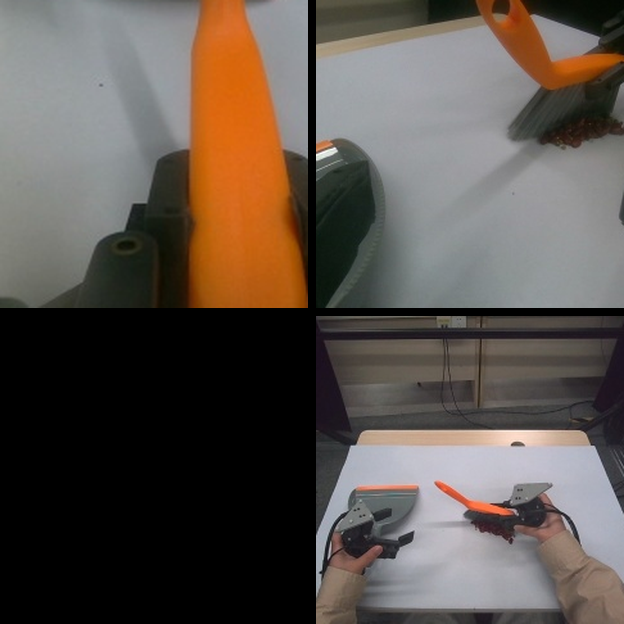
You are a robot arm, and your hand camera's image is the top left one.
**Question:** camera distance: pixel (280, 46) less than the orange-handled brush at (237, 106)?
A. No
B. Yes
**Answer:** A.

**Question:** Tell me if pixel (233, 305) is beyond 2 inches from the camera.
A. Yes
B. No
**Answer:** A.

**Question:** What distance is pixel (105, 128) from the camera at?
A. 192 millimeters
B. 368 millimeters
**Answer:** A.

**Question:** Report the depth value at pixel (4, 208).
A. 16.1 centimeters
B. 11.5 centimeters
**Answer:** A.

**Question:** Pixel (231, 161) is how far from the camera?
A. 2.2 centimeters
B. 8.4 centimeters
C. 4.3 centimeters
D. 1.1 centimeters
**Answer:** B.

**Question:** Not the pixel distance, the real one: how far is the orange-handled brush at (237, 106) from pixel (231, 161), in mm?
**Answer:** 13 millimeters

